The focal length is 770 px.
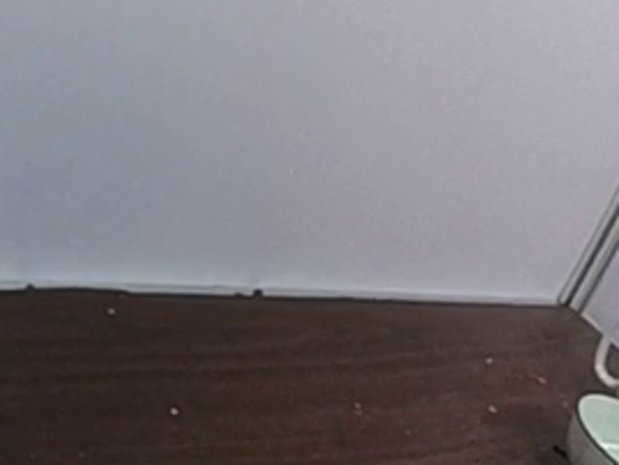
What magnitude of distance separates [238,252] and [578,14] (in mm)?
416

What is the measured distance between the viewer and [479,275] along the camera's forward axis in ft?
2.78

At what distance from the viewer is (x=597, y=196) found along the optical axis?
901mm

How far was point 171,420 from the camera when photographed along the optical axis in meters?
0.45

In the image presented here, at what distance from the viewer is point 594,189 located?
0.89 metres

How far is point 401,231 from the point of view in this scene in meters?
0.75

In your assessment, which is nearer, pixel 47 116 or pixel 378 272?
pixel 47 116

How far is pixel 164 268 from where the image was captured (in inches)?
24.30

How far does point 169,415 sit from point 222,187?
0.22m

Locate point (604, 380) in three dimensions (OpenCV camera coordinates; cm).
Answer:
(30.7, 14.6, 75.5)

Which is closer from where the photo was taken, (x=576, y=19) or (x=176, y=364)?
(x=176, y=364)

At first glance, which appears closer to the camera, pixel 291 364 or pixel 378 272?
pixel 291 364

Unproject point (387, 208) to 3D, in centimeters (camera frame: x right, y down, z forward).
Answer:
(7.3, -2.3, 72.0)

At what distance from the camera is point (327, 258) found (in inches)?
27.94

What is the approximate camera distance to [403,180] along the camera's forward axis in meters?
0.71

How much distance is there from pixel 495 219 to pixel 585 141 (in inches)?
5.68

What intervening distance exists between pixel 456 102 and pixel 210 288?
28.1cm

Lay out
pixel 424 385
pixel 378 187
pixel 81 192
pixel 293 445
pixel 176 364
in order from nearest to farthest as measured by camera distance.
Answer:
pixel 293 445 → pixel 176 364 → pixel 81 192 → pixel 424 385 → pixel 378 187

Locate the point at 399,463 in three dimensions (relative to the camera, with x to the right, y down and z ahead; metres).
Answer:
(0.061, 0.151, 0.493)

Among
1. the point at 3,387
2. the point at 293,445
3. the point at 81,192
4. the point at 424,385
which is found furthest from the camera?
the point at 424,385

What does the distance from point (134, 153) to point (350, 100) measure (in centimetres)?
18.8

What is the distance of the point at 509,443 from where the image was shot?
57.2 cm

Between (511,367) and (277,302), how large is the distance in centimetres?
23.3
